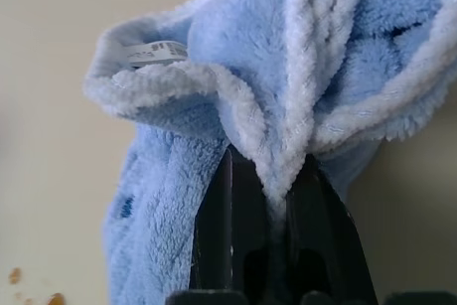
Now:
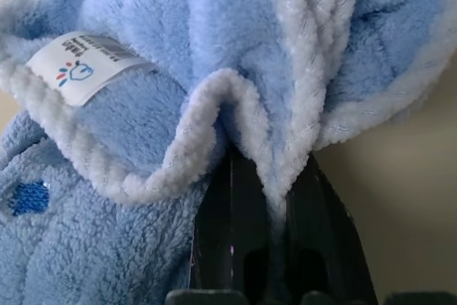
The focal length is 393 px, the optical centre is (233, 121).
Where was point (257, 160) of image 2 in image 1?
moved
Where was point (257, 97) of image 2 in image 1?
moved
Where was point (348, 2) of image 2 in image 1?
moved
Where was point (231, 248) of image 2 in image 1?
on the gripper
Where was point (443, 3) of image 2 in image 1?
moved
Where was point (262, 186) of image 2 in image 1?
on the gripper
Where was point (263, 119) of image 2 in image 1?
moved
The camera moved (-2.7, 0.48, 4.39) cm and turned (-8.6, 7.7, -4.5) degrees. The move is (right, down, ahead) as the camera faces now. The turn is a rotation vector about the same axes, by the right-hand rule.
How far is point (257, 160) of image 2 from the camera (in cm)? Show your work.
Same point in image 1: it moved, so can't triangulate
Estimated depth ≈ 9.4 cm
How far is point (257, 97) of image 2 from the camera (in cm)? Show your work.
Same point in image 1: it moved, so can't triangulate
Estimated depth ≈ 9.5 cm
